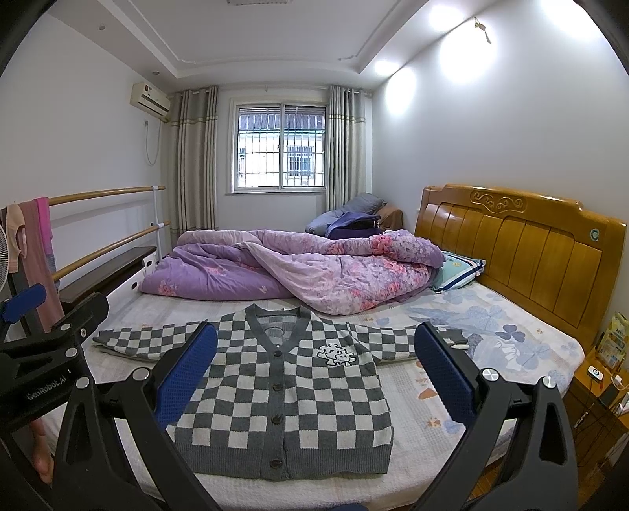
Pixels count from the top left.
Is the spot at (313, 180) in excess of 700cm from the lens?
No
